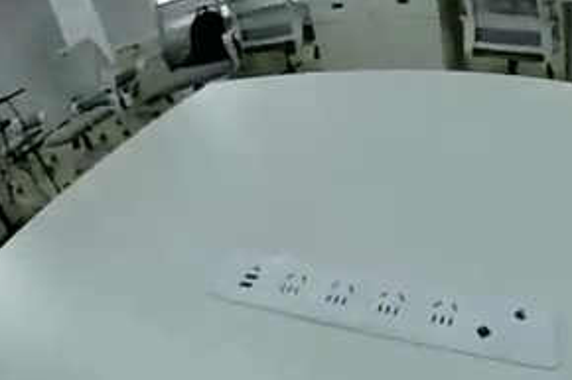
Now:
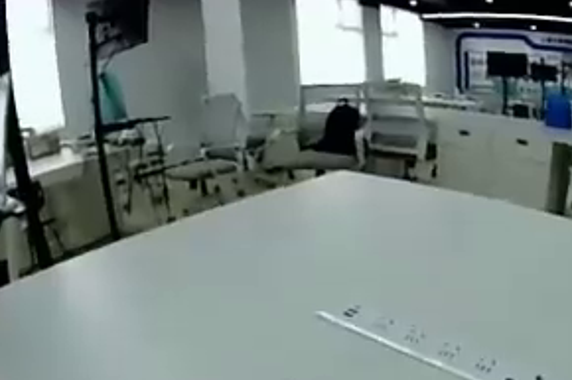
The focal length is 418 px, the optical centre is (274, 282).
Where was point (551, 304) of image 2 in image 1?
[500, 194]
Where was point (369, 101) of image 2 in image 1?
[230, 1]
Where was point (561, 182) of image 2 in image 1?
[454, 33]
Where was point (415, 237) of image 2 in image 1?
[309, 144]
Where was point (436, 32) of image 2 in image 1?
out of view
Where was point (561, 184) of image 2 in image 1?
[454, 35]
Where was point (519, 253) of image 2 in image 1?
[440, 131]
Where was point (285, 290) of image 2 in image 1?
[166, 271]
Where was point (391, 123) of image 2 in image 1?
[259, 16]
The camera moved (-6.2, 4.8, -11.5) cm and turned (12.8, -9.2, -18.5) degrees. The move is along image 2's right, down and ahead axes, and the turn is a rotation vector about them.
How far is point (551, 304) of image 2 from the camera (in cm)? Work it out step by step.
In image 1: (500, 194)
Lens distortion: too large to triangulate
Depth by eye ≈ 44.9 cm
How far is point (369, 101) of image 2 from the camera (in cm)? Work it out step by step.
In image 1: (230, 1)
Lens distortion: too large to triangulate
Depth by eye ≈ 264.6 cm
